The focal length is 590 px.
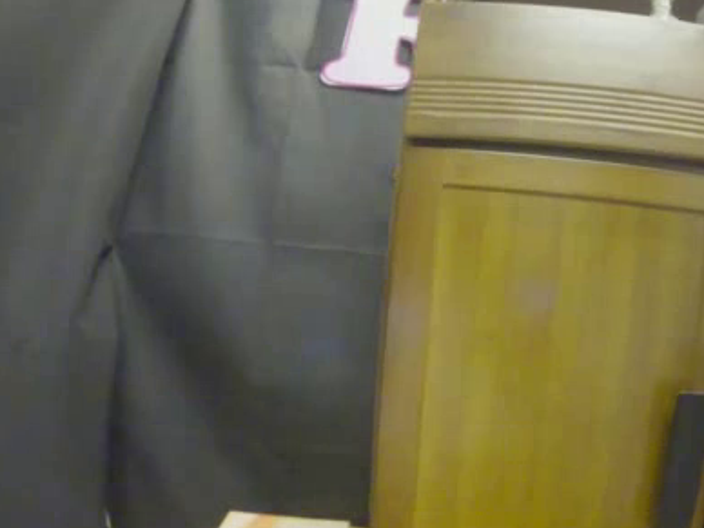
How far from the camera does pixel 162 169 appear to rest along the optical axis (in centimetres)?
106.3

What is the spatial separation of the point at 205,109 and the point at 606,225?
0.887 metres

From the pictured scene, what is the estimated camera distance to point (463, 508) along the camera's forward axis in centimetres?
42.9

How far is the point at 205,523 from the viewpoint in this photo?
0.965 m

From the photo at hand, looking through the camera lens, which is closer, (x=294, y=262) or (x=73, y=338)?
(x=73, y=338)

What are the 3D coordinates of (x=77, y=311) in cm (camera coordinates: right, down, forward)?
(-46.9, 7.4, 90.3)

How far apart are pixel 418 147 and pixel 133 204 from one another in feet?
2.483

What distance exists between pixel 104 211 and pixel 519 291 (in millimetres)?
806

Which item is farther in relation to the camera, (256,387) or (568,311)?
(256,387)

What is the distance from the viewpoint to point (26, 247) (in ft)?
2.671

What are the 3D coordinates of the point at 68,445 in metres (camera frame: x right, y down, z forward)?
(-0.486, 0.314, 0.838)

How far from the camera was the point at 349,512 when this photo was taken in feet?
3.162

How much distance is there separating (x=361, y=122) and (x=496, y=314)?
73.6cm

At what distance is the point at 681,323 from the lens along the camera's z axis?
0.396 meters

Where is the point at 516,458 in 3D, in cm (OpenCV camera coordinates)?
(12.7, 17.4, 42.1)

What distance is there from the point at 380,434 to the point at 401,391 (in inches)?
1.81

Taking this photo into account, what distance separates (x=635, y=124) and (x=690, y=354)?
0.217 meters

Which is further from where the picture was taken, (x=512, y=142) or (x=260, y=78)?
(x=260, y=78)

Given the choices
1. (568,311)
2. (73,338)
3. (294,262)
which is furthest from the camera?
(294,262)

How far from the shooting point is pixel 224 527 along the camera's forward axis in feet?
2.304

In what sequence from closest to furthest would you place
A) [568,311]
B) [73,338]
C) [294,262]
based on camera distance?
[568,311], [73,338], [294,262]

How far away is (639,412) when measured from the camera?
400 mm

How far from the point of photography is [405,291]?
0.449m
